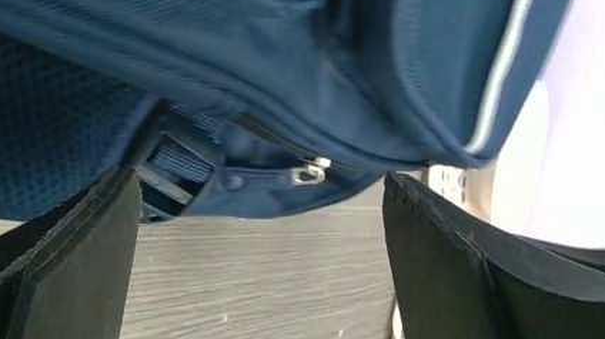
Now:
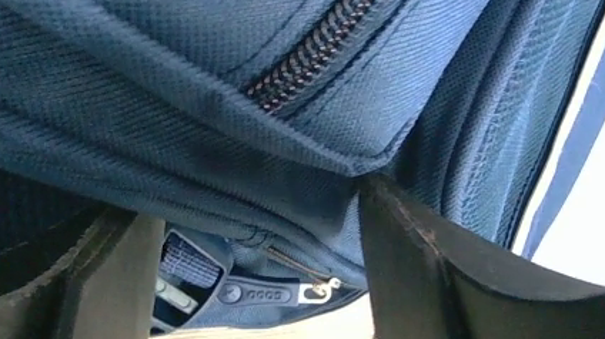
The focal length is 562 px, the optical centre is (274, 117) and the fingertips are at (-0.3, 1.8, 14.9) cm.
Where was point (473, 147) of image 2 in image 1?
out of view
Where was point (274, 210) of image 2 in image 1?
[236, 72]
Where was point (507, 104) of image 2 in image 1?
out of view
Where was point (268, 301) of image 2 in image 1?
[267, 185]
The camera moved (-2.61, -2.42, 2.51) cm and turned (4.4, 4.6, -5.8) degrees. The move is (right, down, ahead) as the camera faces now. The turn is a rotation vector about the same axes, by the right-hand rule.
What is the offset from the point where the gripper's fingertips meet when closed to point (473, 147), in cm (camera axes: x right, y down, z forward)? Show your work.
Same point in image 1: out of view, so can't triangulate
Depth by eye ≈ 14.1 cm
Right of the camera = (x - centre x) × depth / focal length = (473 - 274) × 14.1 / 562 = 5.0 cm
Down from the camera = (y - centre y) × depth / focal length = (147 - 117) × 14.1 / 562 = 0.8 cm
Offset = (right, down, depth) - fingertips = (5.0, 0.8, 14.1) - (-0.3, 1.8, 14.9) = (5.3, -1.0, -0.8) cm
Is that point where the fingertips would close? no
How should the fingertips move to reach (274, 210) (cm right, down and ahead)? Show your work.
Same point in image 1: (236, 72)
Lens distortion: small
Without the rotation = (236, 72) rotated by (-4.4, -4.6, 5.8) degrees = (193, 109)
Shift in y = 109 - 210 = -101 px
Pixels from centre = 109 - 117 = -8 px
Depth = (focal length × move down - pixels from centre × move ahead) / shift = (562 × (-2.42) - (-8) × 2.51) / (-101) = (-1360.04 - (-20.08)) / (-101) = -1339.96 / (-101) = 13.3 cm
Right of the camera = (x - centre x) × depth / focal length = (274 - 274) × 13.3 / 562 = 0.0 cm
Down from the camera = (y - centre y) × depth / focal length = (210 - 117) × 13.3 / 562 = 2.2 cm
Offset = (right, down, depth) - fingertips = (0.0, 2.2, 13.3) - (-0.3, 1.8, 14.9) = (0.3, 0.4, -1.6) cm
Is that point where the fingertips would close? maybe
